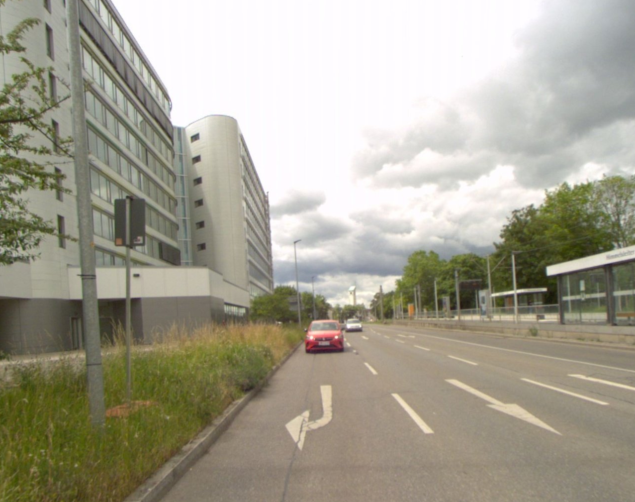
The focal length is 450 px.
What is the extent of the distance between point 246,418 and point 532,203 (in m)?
56.7

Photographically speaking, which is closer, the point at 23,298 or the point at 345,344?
the point at 345,344

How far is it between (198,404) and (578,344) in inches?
643

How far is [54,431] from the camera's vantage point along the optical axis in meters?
4.60

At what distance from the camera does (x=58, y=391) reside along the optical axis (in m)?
6.30

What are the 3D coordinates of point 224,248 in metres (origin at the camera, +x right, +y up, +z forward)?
(-13.45, 0.05, 66.83)

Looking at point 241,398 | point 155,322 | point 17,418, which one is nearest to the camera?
point 17,418

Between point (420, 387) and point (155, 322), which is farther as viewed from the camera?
point (155, 322)

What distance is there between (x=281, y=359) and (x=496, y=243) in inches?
1797

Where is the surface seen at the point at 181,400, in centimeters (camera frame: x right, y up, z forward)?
(-194, -213, 625)

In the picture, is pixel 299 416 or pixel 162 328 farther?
pixel 162 328

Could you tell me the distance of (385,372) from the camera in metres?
11.5

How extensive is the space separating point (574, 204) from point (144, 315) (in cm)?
5087

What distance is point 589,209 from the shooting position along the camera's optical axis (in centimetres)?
5694

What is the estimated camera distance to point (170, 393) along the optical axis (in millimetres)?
6973

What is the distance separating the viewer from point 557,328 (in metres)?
20.1

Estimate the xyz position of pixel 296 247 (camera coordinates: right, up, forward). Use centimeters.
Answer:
(-177, 11, 3990)

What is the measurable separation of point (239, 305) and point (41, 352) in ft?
101

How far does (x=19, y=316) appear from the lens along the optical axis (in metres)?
28.2

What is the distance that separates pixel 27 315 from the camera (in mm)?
28553

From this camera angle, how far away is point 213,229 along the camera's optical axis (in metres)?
67.9

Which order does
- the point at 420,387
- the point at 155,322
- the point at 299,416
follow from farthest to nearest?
the point at 155,322
the point at 420,387
the point at 299,416

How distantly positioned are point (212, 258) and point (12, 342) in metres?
40.1
